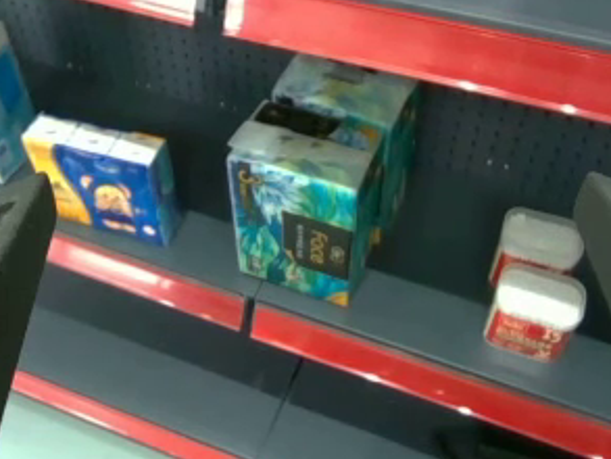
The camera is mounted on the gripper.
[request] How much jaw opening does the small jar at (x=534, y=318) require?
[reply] 0.080 m
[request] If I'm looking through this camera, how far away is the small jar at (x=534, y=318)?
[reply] 0.659 m
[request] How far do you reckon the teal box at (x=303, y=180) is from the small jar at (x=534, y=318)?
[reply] 0.261 m
